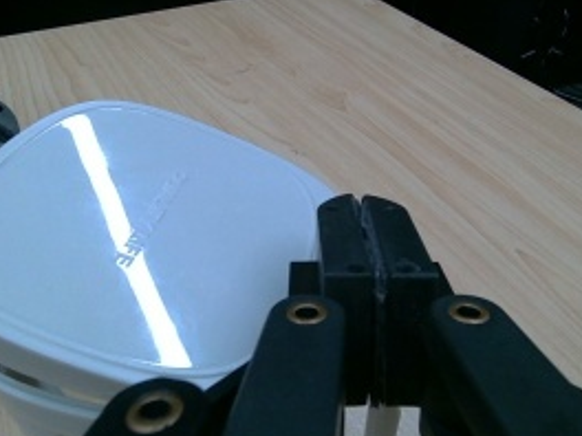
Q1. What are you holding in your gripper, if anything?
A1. Nothing; the jaws look closed

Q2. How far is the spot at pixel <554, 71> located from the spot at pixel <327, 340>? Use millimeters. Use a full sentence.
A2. The vector from the spot at pixel <554, 71> to the spot at pixel <327, 340> has a length of 1959mm.

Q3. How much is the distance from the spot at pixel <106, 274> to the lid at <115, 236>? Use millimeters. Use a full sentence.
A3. The Euclidean distance from the spot at pixel <106, 274> to the lid at <115, 236> measures 10mm.

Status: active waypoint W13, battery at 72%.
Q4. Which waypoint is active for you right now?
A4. The active waypoint is W13.

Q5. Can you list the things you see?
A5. White lidded container, wooden table, black gripper, part of a dark object at the left edge

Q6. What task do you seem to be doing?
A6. Possibly opening or closing a container

